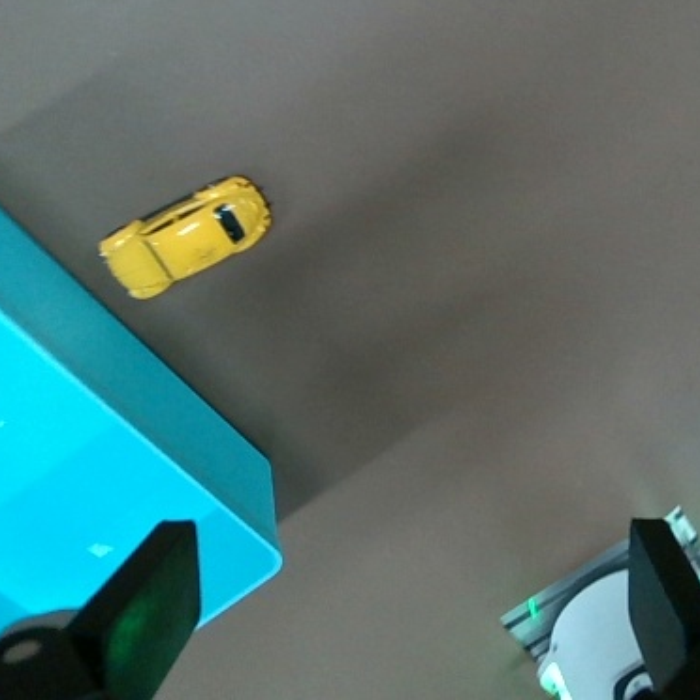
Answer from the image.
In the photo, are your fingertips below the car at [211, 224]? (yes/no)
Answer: yes
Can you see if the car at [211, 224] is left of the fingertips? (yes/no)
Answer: yes
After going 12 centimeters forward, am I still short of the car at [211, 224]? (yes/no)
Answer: yes
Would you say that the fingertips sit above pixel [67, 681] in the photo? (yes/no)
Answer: yes
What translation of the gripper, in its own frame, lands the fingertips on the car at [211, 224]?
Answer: left by 14.5 centimeters, then up by 5.6 centimeters, then forward by 29.5 centimeters
